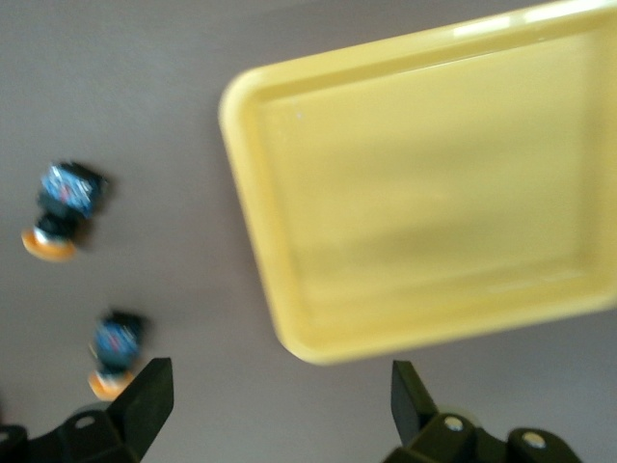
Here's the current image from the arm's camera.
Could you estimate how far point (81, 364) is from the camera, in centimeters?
approx. 38.3 centimeters
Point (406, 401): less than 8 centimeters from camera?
nope
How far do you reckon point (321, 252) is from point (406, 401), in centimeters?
approx. 22.7 centimeters
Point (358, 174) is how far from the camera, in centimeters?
approx. 32.6 centimeters
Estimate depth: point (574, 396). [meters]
approx. 0.410 meters
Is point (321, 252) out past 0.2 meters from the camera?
yep
